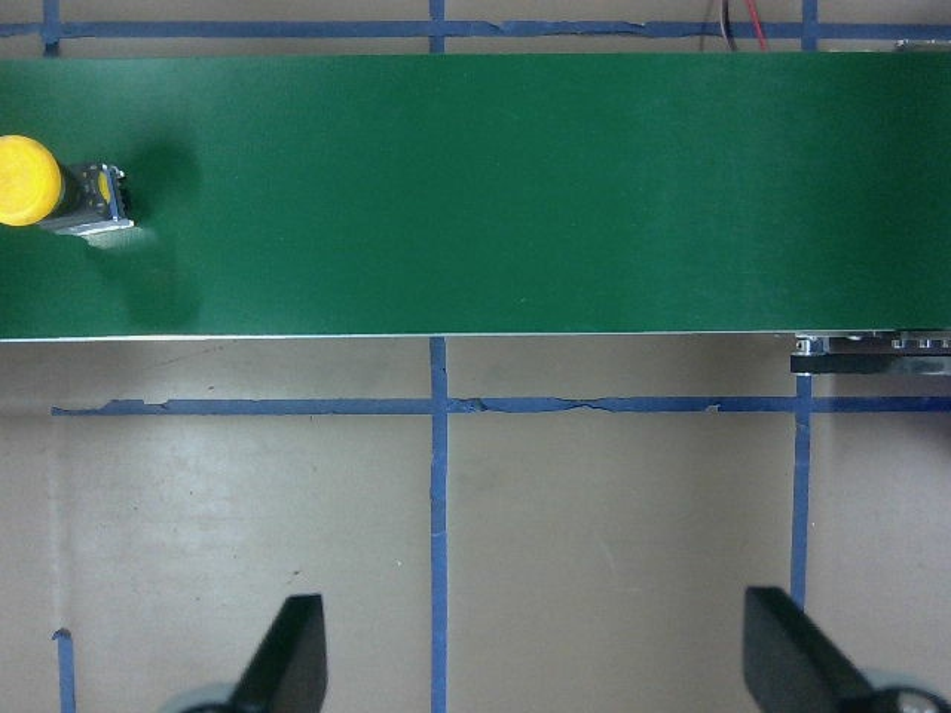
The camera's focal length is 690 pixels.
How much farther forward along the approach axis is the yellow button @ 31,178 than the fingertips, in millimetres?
161 millimetres.
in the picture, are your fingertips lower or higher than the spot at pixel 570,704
Higher.
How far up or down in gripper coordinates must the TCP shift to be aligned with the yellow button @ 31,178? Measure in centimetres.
Up: 12.5 centimetres.
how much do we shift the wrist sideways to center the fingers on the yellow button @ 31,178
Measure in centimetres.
Left: 21.4 centimetres.
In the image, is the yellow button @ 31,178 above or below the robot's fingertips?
Above.
